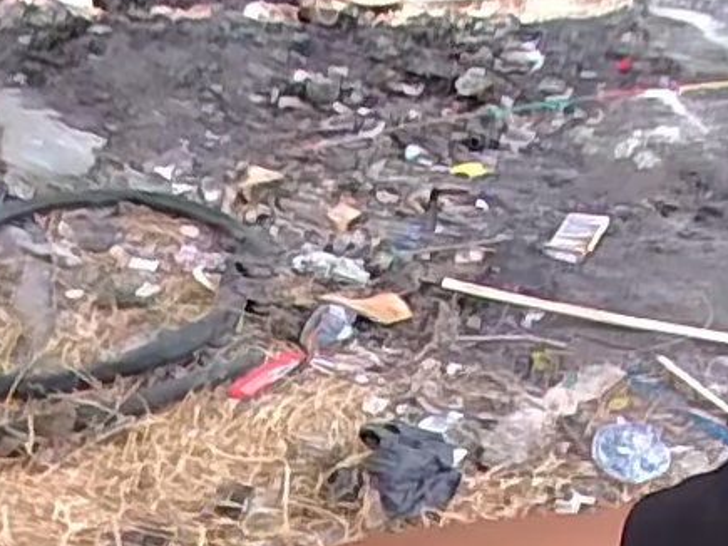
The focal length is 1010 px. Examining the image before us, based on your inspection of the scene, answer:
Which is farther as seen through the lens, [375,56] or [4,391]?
[375,56]

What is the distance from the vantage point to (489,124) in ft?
6.93

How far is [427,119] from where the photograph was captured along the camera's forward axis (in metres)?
2.15

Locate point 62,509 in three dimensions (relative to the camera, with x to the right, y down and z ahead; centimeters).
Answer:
(-30.3, 23.8, 100.9)

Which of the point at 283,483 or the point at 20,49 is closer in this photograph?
the point at 283,483

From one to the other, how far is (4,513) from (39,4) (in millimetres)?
1944

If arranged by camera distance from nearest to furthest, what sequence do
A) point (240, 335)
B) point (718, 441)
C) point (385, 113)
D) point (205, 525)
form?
point (205, 525), point (718, 441), point (240, 335), point (385, 113)

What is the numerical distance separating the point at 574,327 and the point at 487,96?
0.94 meters

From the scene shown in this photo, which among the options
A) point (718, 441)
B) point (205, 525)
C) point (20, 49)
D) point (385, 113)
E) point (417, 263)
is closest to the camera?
point (205, 525)

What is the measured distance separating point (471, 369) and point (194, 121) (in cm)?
109.1

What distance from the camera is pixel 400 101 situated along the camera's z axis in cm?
227.0

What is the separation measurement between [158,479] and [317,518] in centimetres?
18.7

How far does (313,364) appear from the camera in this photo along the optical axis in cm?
133.5

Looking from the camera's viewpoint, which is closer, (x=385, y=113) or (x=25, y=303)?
(x=25, y=303)

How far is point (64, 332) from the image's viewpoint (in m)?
1.37

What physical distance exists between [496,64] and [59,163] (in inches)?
42.03

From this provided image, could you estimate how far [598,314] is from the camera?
1.43m

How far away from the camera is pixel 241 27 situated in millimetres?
2716

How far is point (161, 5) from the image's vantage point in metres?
2.79

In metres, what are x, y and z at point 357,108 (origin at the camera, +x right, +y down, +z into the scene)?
(-0.014, -0.361, 2.226)

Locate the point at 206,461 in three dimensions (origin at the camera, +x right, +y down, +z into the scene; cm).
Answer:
(-17.6, 21.2, 112.6)

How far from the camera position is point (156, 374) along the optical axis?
1278 millimetres

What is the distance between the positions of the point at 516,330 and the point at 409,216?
397 mm
